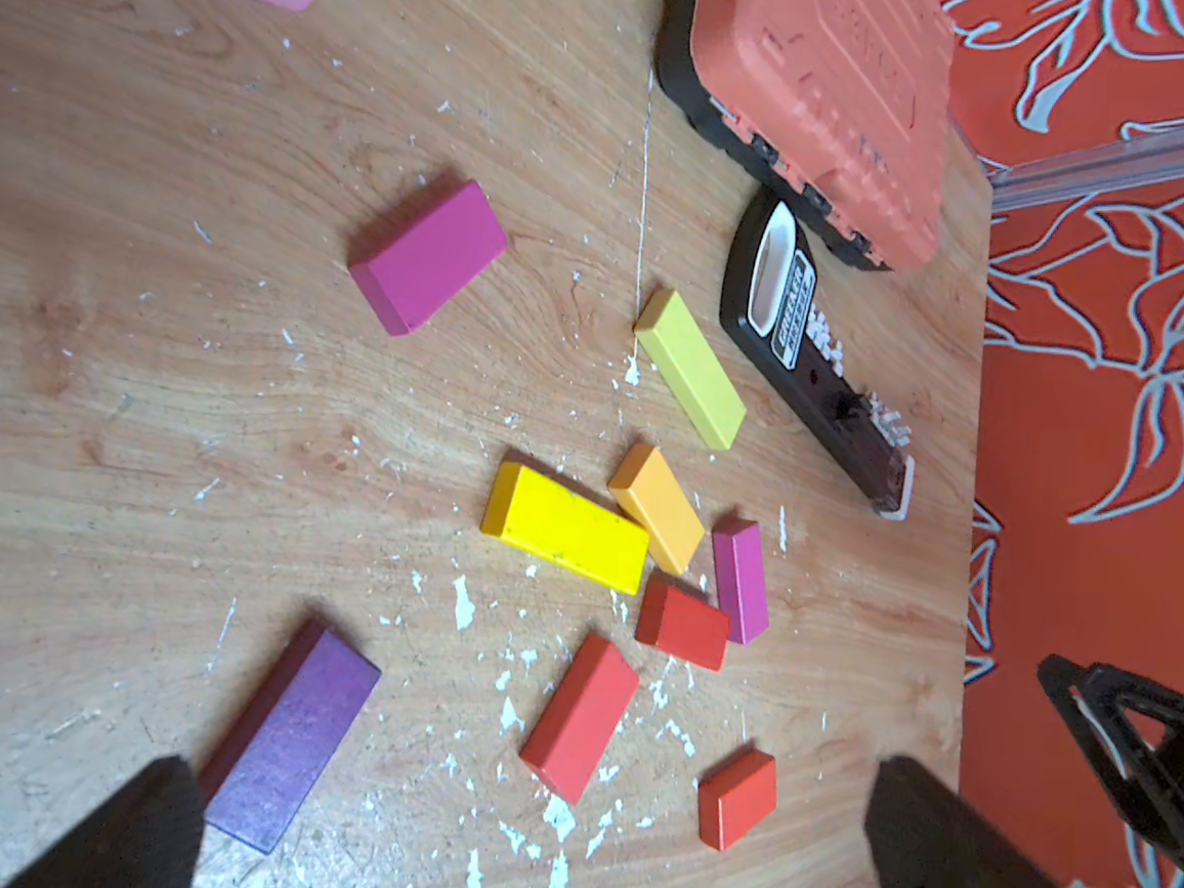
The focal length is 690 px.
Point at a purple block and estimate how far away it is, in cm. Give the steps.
Position in the image: (293, 736)
Edges: (244, 705), (329, 759)
Span in the image = √((329 − 244)² + (759 − 705)²) = 101 px
True span ≈ 3.2 cm
Distance from the camera = focal length × true span ÷ span in the image = 690 × 3.2 ÷ 101 = 21.9 cm
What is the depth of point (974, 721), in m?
0.73
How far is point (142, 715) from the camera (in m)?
0.20
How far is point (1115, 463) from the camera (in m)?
0.69
